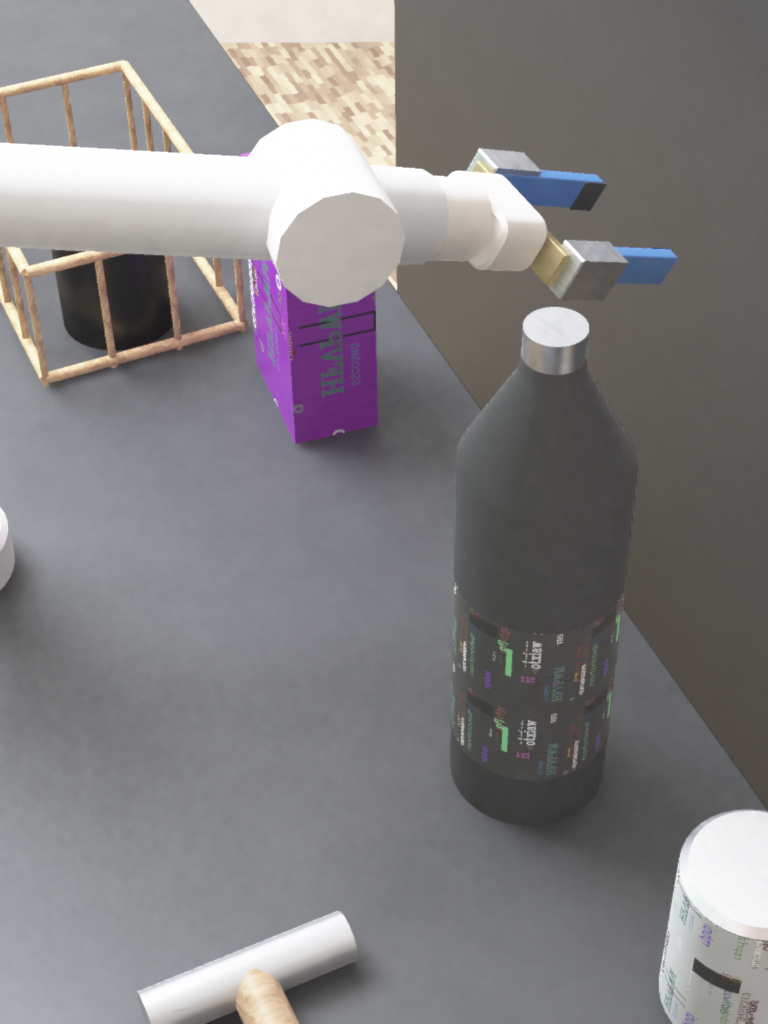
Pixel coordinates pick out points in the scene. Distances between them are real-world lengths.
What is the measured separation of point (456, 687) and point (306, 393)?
1.035 ft

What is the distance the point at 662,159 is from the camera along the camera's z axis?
149.3 centimetres

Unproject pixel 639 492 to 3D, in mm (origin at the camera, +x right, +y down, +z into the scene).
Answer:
(250, -19, 1722)

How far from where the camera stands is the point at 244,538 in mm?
1148

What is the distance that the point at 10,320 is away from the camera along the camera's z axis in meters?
1.32

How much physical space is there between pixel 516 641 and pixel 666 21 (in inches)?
28.89

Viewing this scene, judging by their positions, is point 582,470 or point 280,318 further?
point 280,318

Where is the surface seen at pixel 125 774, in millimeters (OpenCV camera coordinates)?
(-148, 150, 1005)

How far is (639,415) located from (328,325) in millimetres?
588

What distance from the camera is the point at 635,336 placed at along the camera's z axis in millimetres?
1636

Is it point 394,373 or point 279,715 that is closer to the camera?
point 279,715

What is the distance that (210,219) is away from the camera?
0.90m

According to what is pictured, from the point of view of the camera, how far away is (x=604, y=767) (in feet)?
3.30

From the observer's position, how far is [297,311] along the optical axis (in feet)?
3.74

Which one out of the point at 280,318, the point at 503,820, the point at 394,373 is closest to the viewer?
the point at 503,820

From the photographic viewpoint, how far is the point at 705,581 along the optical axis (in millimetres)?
1637

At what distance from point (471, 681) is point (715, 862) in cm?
16.4
